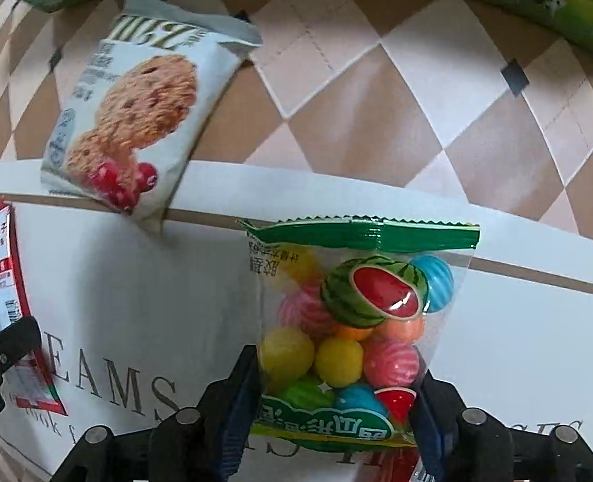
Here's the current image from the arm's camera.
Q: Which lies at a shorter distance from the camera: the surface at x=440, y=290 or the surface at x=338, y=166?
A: surface at x=440, y=290
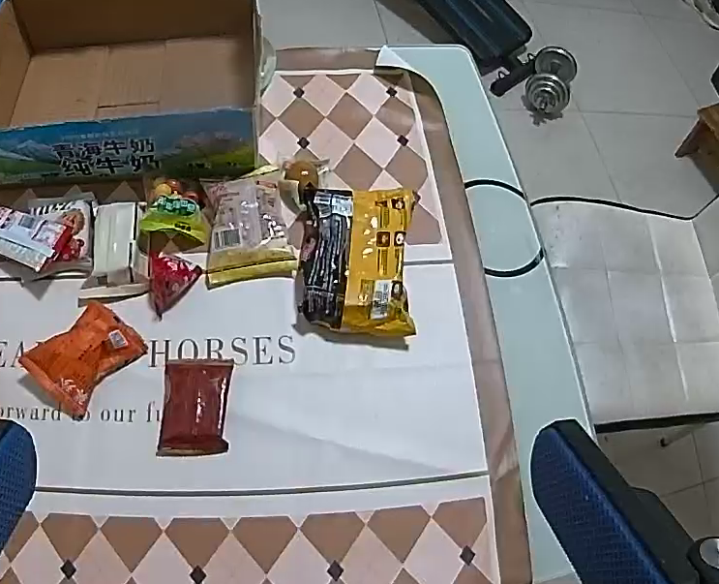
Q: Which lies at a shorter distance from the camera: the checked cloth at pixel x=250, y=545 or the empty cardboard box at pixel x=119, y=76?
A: checked cloth
